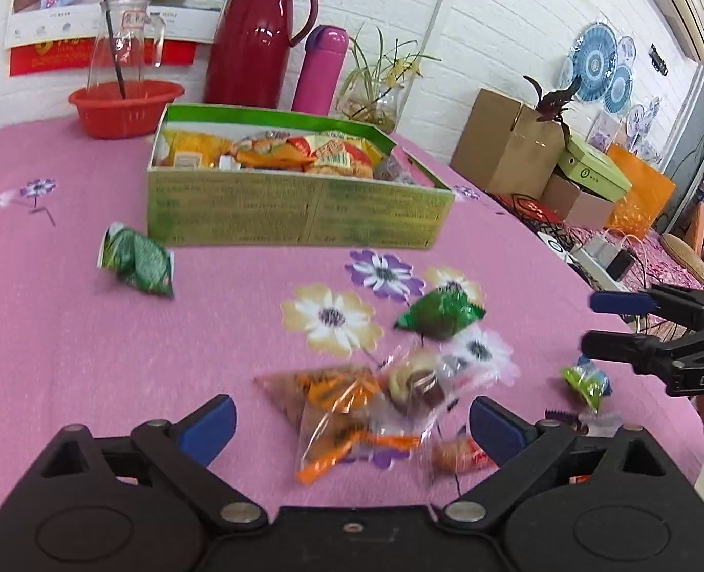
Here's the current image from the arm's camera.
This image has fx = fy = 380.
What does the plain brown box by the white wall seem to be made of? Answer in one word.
Cardboard
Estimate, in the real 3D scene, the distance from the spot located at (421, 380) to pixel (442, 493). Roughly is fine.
66 millimeters.
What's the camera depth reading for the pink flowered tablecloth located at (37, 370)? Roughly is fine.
162 millimeters.
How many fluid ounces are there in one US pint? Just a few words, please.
16 fluid ounces
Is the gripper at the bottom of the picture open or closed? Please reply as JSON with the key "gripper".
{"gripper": "open"}
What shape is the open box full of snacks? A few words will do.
Long and rectangular
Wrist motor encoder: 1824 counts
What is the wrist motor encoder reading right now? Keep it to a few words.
1824 counts
